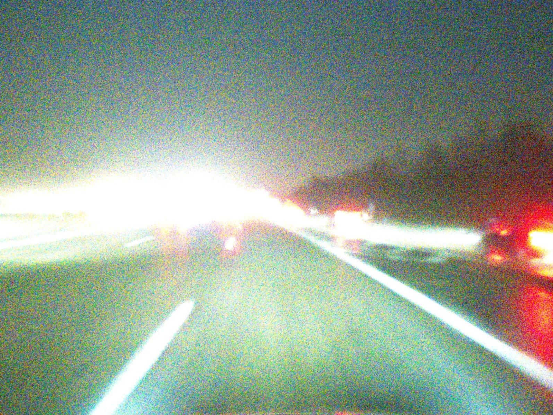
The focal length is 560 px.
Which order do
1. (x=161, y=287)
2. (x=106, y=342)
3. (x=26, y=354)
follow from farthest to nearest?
(x=161, y=287)
(x=106, y=342)
(x=26, y=354)

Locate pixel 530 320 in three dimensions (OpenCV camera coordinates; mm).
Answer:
(3508, 1486, 7650)

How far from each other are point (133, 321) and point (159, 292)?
2437 millimetres

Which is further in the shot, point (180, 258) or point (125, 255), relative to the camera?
point (125, 255)

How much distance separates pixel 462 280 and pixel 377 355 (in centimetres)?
658

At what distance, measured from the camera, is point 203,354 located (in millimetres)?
5956

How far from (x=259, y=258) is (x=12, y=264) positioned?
652cm

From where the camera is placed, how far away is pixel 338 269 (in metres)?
13.9

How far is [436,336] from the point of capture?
6729 millimetres

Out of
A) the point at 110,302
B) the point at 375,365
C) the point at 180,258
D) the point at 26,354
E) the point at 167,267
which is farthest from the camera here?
the point at 180,258

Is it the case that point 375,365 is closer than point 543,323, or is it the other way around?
point 375,365

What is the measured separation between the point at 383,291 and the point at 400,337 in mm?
3816

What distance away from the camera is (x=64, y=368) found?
5.36 metres

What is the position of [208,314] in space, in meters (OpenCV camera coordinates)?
(-0.96, 1.44, 7.90)

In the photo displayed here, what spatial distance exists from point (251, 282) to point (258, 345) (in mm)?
5314

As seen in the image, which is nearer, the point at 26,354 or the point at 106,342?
the point at 26,354

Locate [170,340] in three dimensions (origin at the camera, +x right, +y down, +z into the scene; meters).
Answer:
(-1.24, 1.48, 6.58)

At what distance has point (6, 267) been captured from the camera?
45.2ft

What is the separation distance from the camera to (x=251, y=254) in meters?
18.0

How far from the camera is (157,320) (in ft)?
24.7

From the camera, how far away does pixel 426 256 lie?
58.6 ft

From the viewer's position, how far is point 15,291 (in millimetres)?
9914

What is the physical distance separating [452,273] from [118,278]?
24.8 ft
